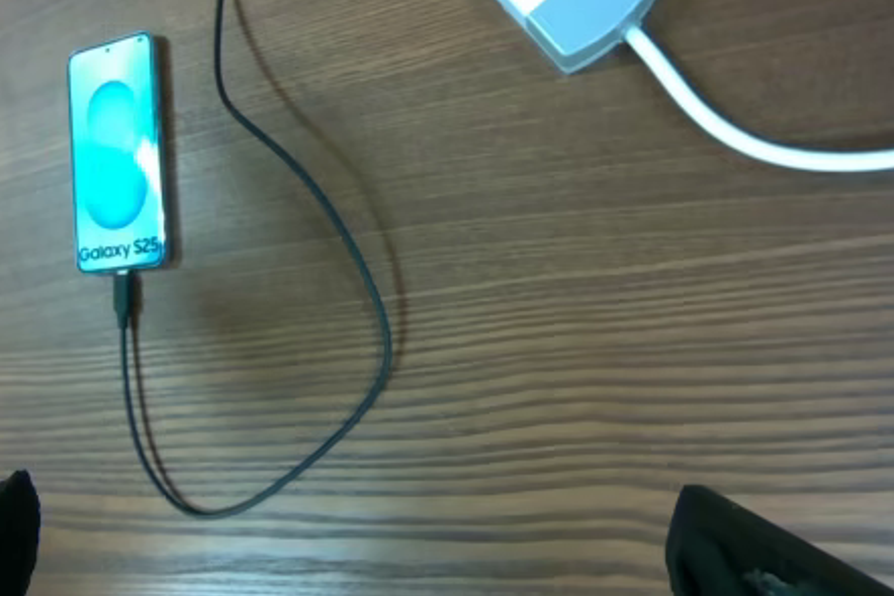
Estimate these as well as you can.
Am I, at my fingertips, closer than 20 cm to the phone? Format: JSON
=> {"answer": false}
